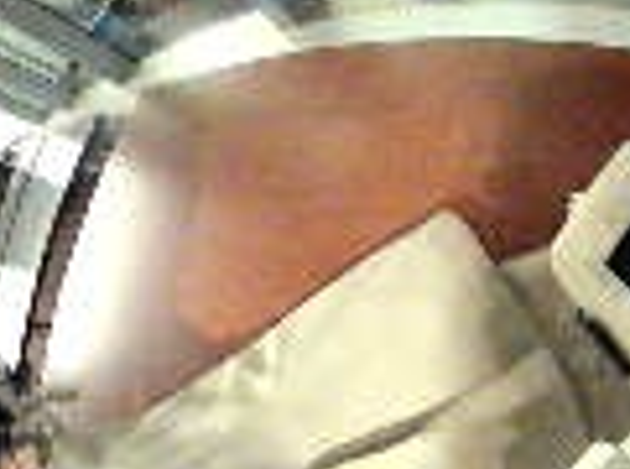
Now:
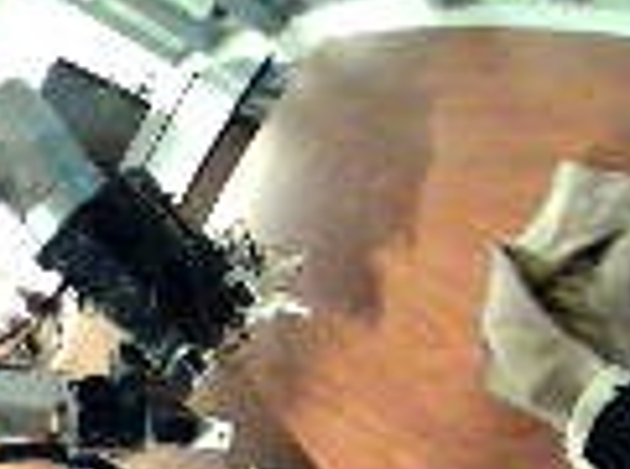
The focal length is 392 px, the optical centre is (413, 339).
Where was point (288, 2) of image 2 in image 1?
[139, 43]
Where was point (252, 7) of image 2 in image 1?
[103, 56]
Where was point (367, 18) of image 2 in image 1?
[213, 51]
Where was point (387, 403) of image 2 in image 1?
out of view
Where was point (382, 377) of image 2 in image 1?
out of view
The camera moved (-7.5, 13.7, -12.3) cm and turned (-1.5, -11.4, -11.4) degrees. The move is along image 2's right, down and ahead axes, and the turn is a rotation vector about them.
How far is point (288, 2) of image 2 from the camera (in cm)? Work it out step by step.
In image 1: (139, 43)
Lens distortion: too large to triangulate
Depth: about 171.3 cm
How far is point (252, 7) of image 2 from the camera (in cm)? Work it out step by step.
In image 1: (103, 56)
Lens distortion: too large to triangulate
Depth: about 157.9 cm
